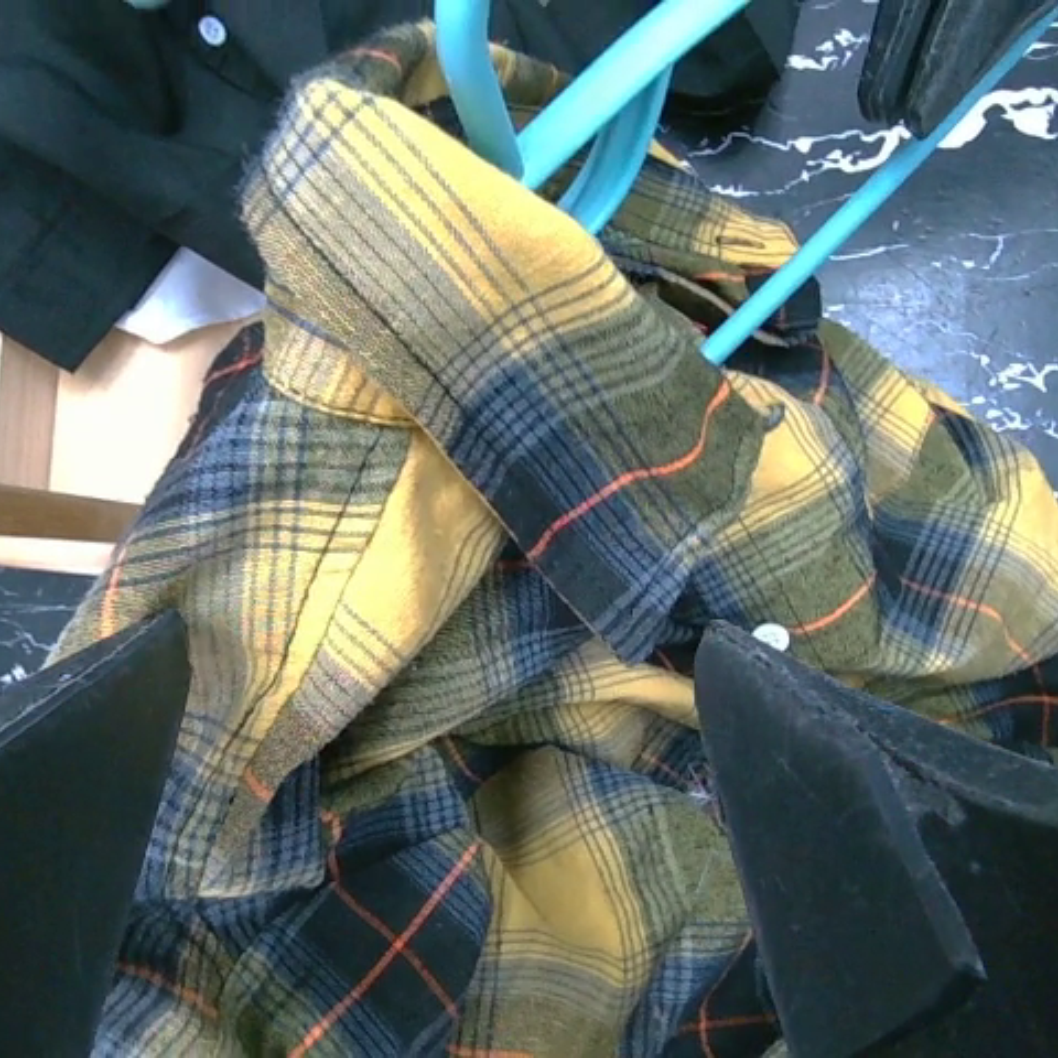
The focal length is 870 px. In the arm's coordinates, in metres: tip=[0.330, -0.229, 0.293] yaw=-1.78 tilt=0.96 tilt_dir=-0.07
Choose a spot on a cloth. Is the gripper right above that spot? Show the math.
Cloth: pixel (106, 93)
Spot straight below the gripper: (436, 644)
Offset right in the image ≈ -0.181 m
Offset up in the image ≈ 0.220 m
Image right, in the arm's axes = (cos(yaw), sin(yaw)) = (cos(-1.78), sin(-1.78)) = (-0.208, -0.978)
Image up, in the arm's axes = (-sin(yaw), cos(yaw)) = (0.978, -0.208)
Move = offset right × image right + offset up × image up = -0.181 × (-0.208, -0.978) + 0.220 × (0.978, -0.208) = (0.253, 0.131) m
Target = tip + move = (0.330, -0.229) + (0.253, 0.131) = (0.583, -0.098) m
Distance to move = √(0.253² + 0.131²) = 0.285 m
Lined up (within 0.02 m)? 0.285 ≥ 0.02, so no
